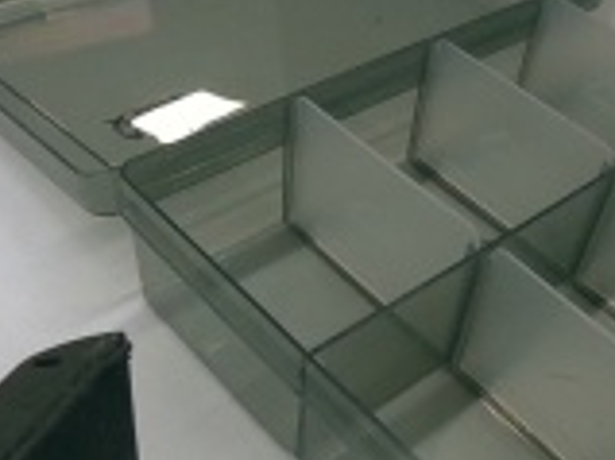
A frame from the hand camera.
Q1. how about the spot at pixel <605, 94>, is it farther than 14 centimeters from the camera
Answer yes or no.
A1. yes

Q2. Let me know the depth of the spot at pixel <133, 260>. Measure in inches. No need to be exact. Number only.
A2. 9

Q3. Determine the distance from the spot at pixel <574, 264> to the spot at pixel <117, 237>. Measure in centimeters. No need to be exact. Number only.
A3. 12

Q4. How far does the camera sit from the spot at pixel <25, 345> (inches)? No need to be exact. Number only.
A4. 8

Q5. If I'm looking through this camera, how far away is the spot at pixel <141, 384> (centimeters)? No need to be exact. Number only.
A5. 19

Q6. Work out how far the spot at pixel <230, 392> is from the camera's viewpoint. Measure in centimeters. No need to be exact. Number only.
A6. 19

